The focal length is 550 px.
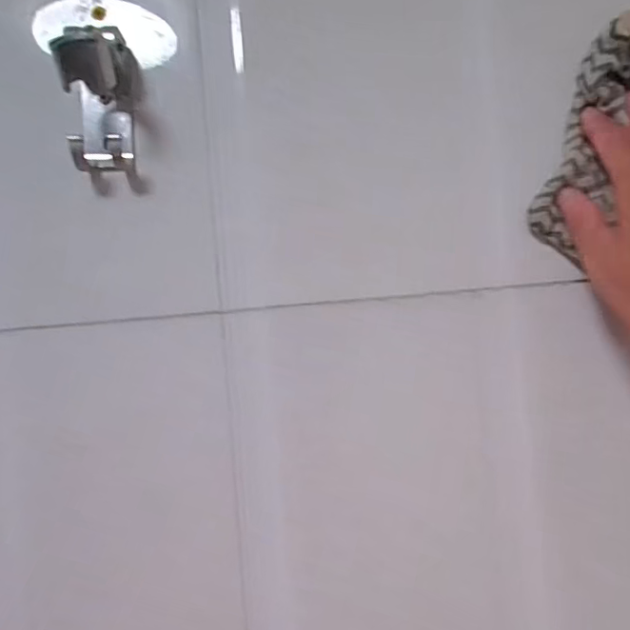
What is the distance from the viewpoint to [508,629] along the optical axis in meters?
0.324

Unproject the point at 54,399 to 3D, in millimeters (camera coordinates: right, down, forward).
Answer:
(-167, 54, 352)

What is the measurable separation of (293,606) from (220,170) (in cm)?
26.7

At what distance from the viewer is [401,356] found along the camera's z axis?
0.340m

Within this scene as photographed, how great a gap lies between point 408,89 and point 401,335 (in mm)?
155

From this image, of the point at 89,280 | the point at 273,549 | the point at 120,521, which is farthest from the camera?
the point at 89,280

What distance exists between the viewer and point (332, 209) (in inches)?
13.66

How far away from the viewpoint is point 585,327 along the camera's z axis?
1.079ft

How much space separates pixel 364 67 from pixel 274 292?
0.155 metres

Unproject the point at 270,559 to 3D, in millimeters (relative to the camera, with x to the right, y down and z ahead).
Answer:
(-26, 145, 326)

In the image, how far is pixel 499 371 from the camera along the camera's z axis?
331 mm

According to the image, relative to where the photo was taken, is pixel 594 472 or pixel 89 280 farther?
pixel 89 280

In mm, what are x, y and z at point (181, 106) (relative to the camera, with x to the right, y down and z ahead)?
(-82, -127, 334)

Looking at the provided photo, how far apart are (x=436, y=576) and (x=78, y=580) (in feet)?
0.735

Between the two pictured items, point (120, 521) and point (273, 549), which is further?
point (120, 521)

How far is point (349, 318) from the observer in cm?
33.7

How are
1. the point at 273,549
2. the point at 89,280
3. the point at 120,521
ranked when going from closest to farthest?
1. the point at 273,549
2. the point at 120,521
3. the point at 89,280

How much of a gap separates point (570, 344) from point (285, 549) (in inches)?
8.29

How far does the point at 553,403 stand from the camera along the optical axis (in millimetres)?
330

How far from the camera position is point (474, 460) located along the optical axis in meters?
0.334

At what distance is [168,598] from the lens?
372 mm

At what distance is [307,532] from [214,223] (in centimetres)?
19.7
